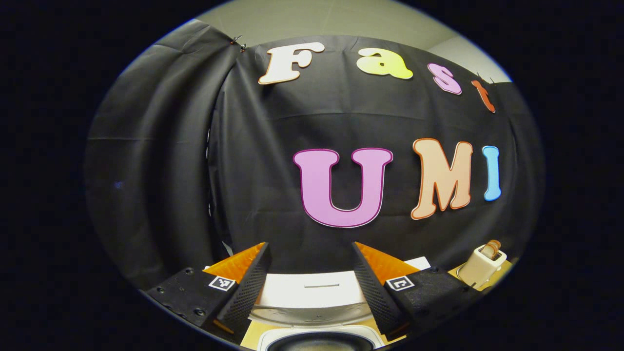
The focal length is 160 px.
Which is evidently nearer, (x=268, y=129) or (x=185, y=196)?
(x=185, y=196)

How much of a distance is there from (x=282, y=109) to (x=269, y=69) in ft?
0.94

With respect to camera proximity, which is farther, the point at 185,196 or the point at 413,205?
the point at 413,205

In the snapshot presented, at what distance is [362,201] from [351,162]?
14.8 cm

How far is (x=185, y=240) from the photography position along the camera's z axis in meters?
0.33

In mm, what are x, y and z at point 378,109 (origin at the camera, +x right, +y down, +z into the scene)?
(229, -264, 451)

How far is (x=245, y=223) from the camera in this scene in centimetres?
49.2

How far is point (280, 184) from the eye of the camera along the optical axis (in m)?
0.52

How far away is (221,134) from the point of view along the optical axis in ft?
1.56

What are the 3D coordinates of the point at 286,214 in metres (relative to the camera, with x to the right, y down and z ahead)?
(-0.084, 0.144, 0.513)

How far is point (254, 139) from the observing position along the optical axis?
516 mm

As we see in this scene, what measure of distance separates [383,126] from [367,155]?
0.423ft

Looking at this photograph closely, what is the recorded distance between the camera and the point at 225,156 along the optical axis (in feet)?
1.55

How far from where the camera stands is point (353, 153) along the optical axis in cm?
47.7

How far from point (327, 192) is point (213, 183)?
0.40 meters

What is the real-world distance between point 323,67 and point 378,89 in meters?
0.24

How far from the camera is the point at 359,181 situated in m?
0.48

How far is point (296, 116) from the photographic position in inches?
20.01

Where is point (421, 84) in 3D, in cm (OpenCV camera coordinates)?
(46.8, -44.9, 41.2)

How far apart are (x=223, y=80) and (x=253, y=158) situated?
0.44 metres
